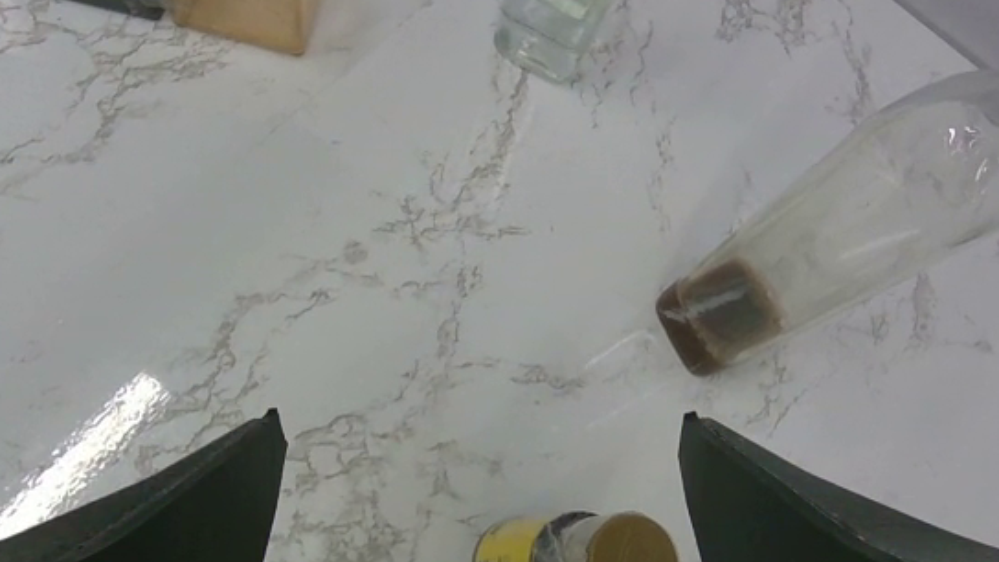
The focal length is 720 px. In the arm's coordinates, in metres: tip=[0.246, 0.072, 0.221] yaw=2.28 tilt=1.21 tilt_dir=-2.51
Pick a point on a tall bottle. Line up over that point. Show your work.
Tall bottle: at (950, 164)
Where the gripper would land: (393, 527)
Error right in the picture ≈ 0.155 m
Error up in the picture ≈ 0.096 m
Picture right, in the arm's axes = (cos(yaw), sin(yaw)) = (cos(2.28), sin(2.28)) = (-0.651, 0.759)
Picture up, in the arm's axes = (-sin(yaw), cos(yaw)) = (-0.759, -0.651)
Move = error right × picture right + error up × picture up = 0.155 × (-0.651, 0.759) + 0.096 × (-0.759, -0.651) = (-0.174, 0.055) m
Goal = tip + move = (0.246, 0.072) + (-0.174, 0.055) = (0.072, 0.127) m
Length of the move = √((-0.174)² + 0.055²) = 0.182 m
Already lined up (within 0.02 m)? 0.182 ≥ 0.02, so no
